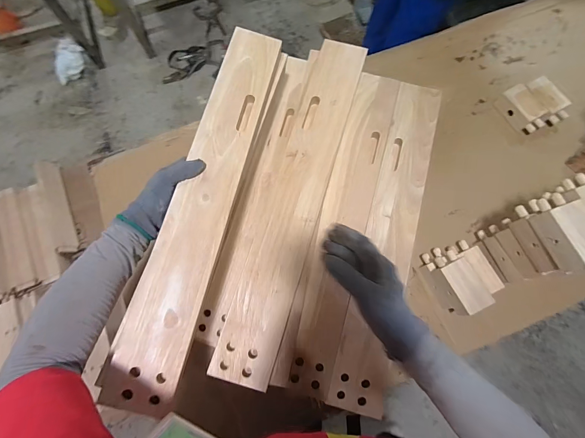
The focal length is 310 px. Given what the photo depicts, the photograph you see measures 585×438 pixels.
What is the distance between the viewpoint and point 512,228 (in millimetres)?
483

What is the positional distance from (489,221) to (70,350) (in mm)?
695

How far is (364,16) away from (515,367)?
180.3 cm

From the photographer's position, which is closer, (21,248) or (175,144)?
(175,144)

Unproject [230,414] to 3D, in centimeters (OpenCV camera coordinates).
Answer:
(-10.1, 32.2, 51.0)

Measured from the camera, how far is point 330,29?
1.67 m

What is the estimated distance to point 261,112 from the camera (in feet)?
1.64

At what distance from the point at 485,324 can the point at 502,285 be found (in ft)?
0.25

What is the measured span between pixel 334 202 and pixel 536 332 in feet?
4.33

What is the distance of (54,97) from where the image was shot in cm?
158.7

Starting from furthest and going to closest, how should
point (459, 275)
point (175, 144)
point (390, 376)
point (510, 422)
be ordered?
point (175, 144) → point (459, 275) → point (390, 376) → point (510, 422)

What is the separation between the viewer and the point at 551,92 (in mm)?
648

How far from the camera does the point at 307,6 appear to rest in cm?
182.0

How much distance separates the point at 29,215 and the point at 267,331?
1331 millimetres

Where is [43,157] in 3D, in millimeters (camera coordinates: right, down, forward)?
(-1246, -305, 1557)

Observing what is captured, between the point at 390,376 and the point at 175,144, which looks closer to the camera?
the point at 390,376

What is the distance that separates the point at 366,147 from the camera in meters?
0.56

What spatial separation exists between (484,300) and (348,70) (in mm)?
439

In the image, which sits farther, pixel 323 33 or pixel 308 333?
pixel 323 33

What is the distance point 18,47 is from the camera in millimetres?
1662

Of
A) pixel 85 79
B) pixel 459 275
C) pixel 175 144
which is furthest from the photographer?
pixel 85 79

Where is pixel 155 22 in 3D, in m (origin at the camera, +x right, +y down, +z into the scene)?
(-0.764, -1.095, 1.744)

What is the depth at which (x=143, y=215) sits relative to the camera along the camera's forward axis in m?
0.41
